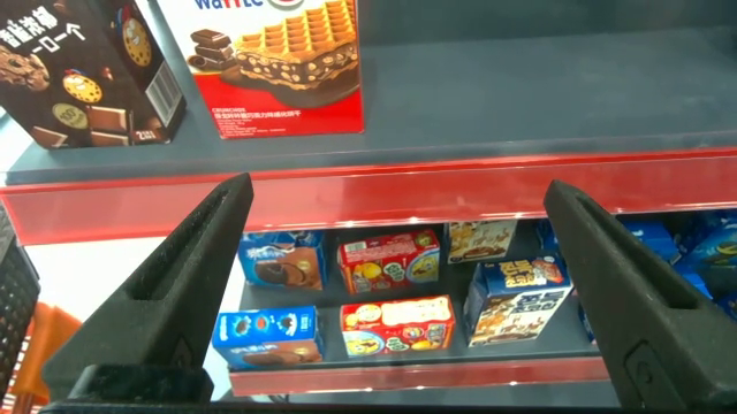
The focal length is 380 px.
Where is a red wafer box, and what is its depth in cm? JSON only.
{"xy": [385, 262], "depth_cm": 54.6}
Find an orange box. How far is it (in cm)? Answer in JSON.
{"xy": [393, 327], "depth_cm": 48.3}
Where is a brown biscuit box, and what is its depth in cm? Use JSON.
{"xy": [90, 93], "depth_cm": 20.7}
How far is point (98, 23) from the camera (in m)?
0.18
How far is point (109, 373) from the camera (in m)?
0.06
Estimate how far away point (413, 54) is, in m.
0.30
